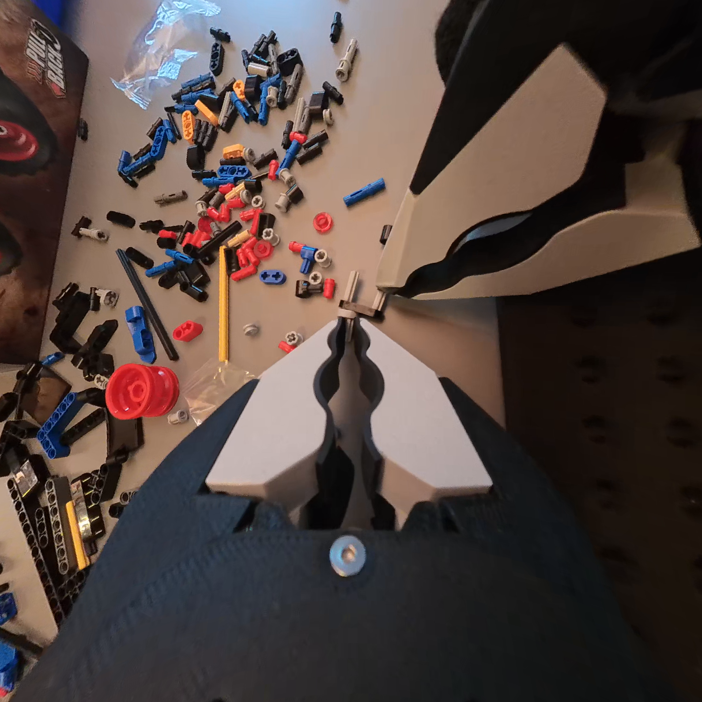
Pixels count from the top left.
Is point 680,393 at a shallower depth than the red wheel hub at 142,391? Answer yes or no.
yes
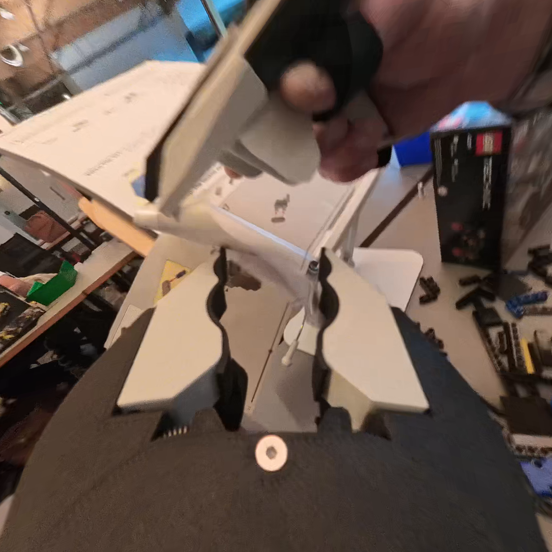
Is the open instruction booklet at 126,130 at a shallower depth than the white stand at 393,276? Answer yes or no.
yes
